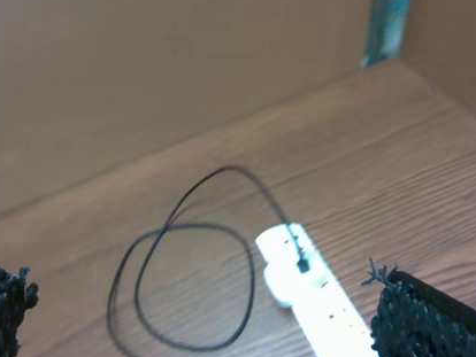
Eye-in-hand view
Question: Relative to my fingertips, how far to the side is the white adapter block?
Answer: 12.3 centimeters right.

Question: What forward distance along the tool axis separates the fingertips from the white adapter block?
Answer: 26.7 centimeters.

